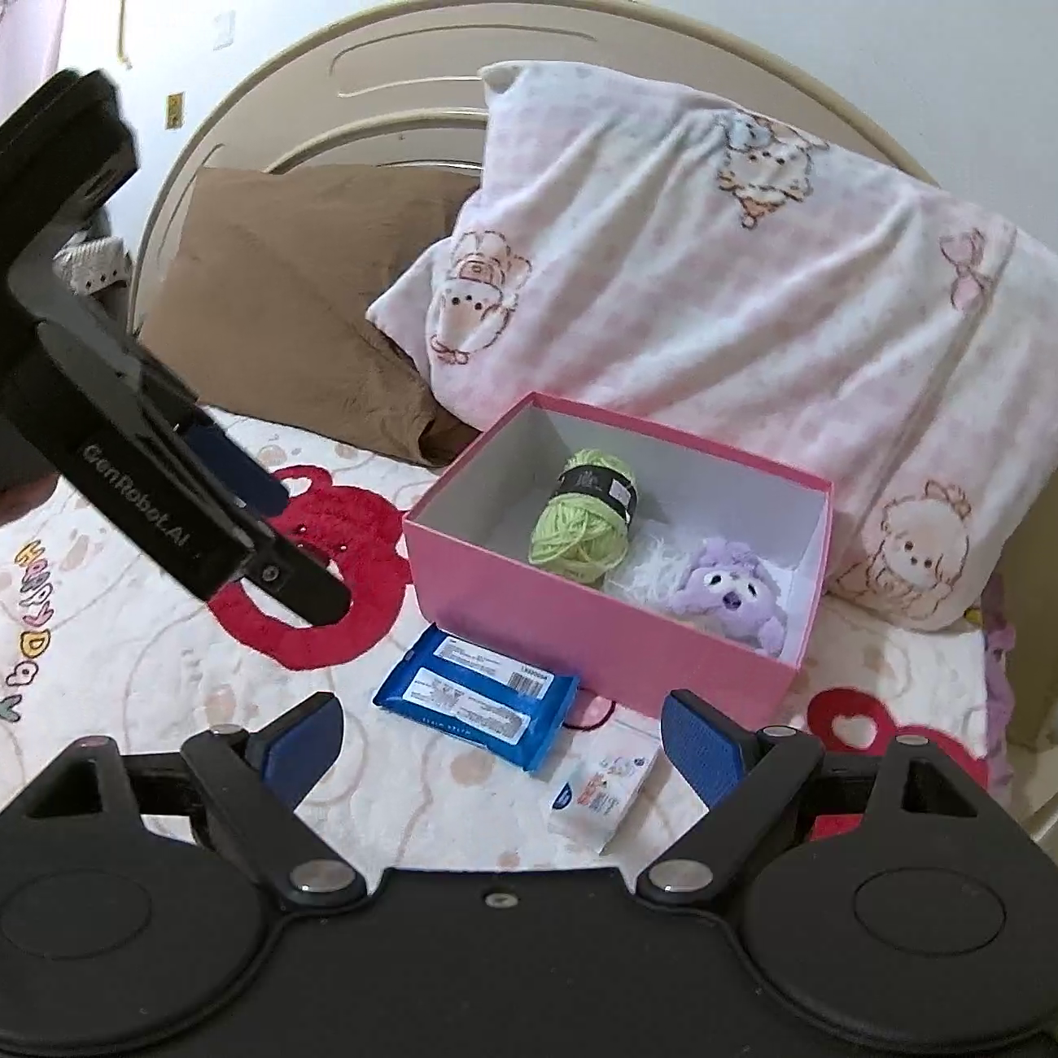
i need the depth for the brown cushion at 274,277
65 centimetres.
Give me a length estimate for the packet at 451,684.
13 centimetres.
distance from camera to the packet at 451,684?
42 centimetres.
